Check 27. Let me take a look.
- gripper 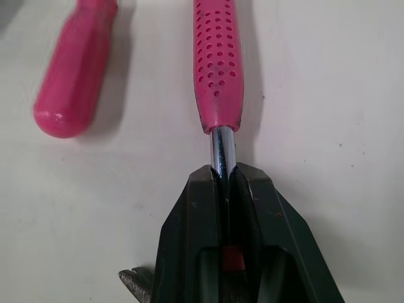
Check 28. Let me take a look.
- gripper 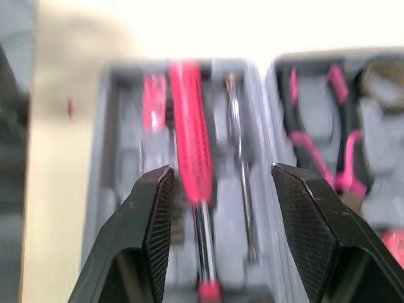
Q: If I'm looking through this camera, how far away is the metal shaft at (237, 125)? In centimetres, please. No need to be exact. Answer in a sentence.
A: The metal shaft at (237, 125) lies at roughly 17 cm from the camera.
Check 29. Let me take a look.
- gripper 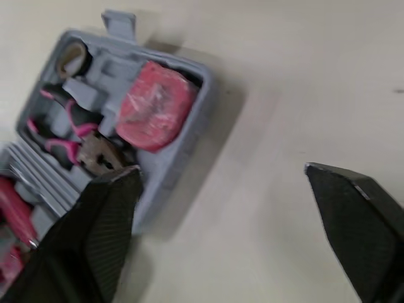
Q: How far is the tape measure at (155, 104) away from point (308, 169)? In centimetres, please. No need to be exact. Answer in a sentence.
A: Measured in 3D, the distance from the tape measure at (155, 104) to point (308, 169) is 11 cm.
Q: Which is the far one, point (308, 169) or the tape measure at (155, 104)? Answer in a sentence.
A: Comparing how far point (308, 169) and the tape measure at (155, 104) are from the camera, the farther is the tape measure at (155, 104).
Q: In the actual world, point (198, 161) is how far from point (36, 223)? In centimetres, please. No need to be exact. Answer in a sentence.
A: The distance of point (198, 161) from point (36, 223) is about 15 cm.
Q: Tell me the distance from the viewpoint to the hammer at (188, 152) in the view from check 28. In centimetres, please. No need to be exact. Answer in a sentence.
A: The distance from the camera to the hammer at (188, 152) in the view from check 28 is 16 cm.
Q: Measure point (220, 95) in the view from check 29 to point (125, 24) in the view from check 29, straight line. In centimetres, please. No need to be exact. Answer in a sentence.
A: The straight-line distance between point (220, 95) in the view from check 29 and point (125, 24) in the view from check 29 is 12 cm.
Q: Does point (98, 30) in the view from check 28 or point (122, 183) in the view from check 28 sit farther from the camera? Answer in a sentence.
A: Of point (98, 30) in the view from check 28 and point (122, 183) in the view from check 28, the one with the larger depth is point (98, 30) in the view from check 28.
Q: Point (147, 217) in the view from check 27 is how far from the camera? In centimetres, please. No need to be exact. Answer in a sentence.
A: Point (147, 217) in the view from check 27 has a depth from the camera of 10 cm.
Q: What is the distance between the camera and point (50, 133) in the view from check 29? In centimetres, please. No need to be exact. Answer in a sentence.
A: Measured from the camera, point (50, 133) in the view from check 29 is 23 cm away.
